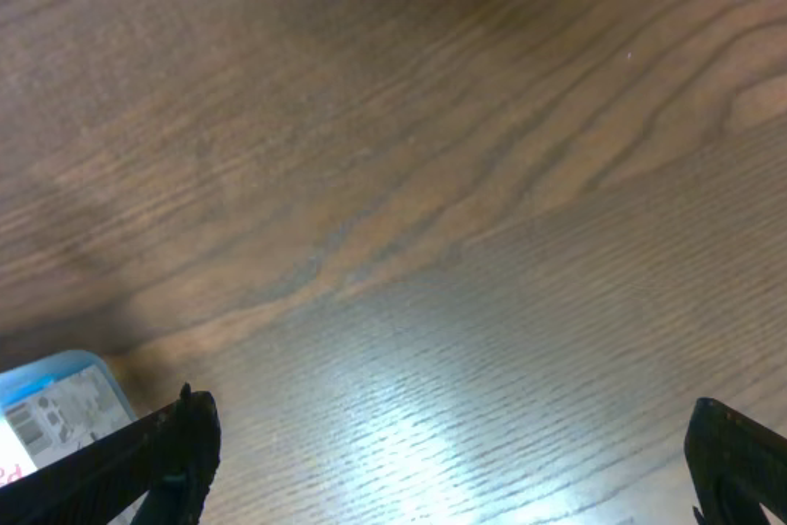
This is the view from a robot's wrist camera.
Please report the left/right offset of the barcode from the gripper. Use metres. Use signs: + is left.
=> +0.188
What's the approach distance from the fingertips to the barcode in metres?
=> 0.084
